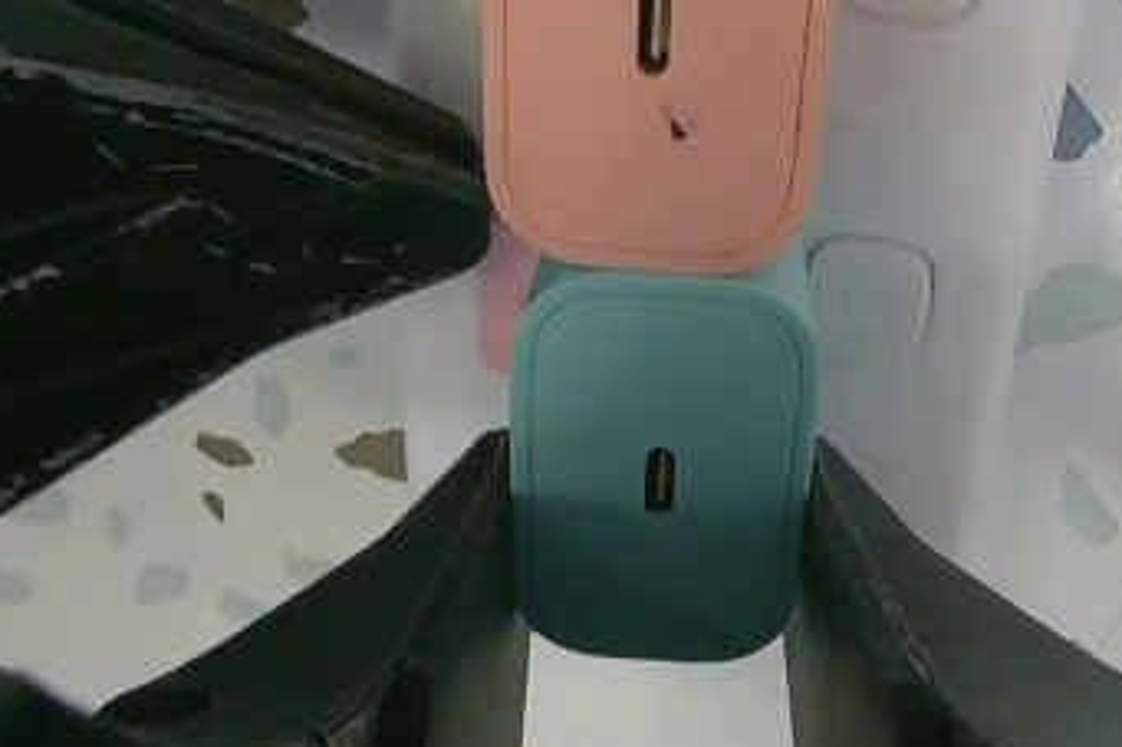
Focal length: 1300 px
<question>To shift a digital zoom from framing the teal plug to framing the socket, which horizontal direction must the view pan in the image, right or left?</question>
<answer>Right</answer>
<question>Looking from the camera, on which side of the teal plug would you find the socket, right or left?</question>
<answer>Right</answer>
